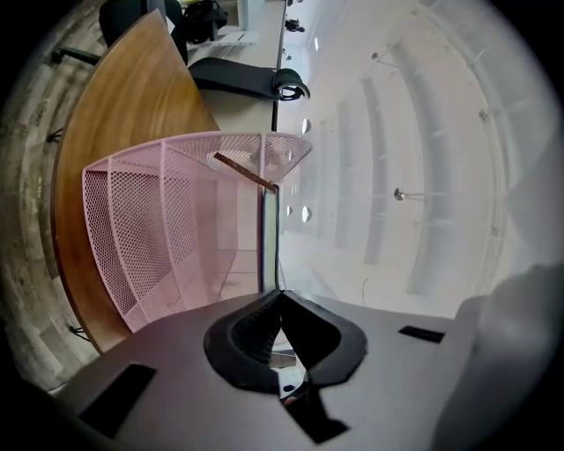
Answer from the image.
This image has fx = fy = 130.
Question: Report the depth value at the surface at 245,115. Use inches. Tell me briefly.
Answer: Around 22.7 inches.

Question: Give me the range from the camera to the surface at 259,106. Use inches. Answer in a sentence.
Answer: It's about 22.7 inches away.

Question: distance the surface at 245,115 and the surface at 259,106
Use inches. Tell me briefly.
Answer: About 3.9 inches, straight-line.

